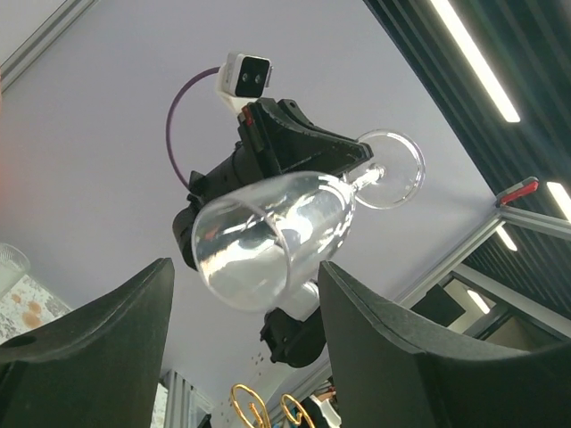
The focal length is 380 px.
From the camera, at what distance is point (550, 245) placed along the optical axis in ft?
12.393

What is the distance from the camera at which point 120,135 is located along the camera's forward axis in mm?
831

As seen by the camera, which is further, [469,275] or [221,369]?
[469,275]

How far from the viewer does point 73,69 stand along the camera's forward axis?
0.782 metres

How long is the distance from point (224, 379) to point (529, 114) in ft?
8.893

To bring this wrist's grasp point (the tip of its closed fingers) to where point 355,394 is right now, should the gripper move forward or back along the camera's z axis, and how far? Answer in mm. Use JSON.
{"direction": "back", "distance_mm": 52}

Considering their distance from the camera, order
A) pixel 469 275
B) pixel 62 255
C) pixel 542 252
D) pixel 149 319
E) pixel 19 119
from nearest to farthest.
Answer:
pixel 149 319
pixel 19 119
pixel 62 255
pixel 542 252
pixel 469 275

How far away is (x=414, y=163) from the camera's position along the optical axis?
33.5 centimetres

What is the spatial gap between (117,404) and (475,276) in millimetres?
6003

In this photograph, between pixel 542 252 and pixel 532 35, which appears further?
pixel 542 252

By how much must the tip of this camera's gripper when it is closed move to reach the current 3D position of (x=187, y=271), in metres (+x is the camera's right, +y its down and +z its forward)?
(-0.228, 0.122, 0.781)

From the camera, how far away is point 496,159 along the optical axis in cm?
334.6

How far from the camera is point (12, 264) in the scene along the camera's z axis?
0.597 m

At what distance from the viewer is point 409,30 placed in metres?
3.056

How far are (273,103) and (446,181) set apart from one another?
0.766 meters

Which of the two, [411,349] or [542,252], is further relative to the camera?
[542,252]

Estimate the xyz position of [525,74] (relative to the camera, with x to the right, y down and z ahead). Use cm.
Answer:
(147.9, -86.4, 249.2)

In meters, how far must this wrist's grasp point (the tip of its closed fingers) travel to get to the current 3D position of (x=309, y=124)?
0.275

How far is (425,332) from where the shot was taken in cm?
8.2

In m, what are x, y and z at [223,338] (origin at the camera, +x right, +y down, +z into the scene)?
(-0.164, 0.326, 0.989)

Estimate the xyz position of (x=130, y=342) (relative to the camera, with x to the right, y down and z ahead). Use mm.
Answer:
(-38, 31, 90)

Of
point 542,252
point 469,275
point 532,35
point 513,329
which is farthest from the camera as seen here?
point 469,275

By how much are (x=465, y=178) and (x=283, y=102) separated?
79.2 centimetres

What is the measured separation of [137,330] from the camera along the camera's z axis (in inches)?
3.73

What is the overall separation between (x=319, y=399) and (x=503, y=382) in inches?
39.30

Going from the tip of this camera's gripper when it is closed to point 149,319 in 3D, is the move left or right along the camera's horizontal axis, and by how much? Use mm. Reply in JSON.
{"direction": "left", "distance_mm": 24}

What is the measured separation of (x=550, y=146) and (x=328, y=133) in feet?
9.838
